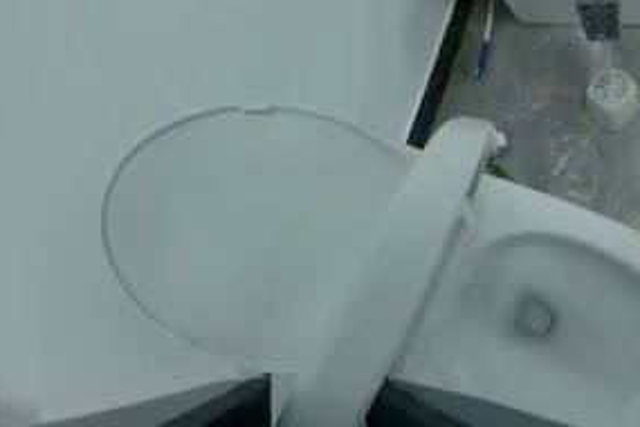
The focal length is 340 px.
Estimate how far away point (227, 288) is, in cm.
39.2
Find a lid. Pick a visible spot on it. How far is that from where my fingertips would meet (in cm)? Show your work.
Where the fingertips would meet: at (297, 374), depth ≈ 10.7 cm
Lid: at (239, 216), depth ≈ 38.3 cm
Ahead = object depth − fingertip depth = 38.3 − 10.7 = 27.6 cm
Right of the fingertips ≈ -8.4 cm
Down from the fingertips ≈ -5.1 cm
Distance = √(ahead² + right² + down²) = √(27.6² + (-8.4)² + (-5.1)²) = 29.3 cm
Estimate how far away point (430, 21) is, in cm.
89.3
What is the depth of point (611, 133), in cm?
62.5
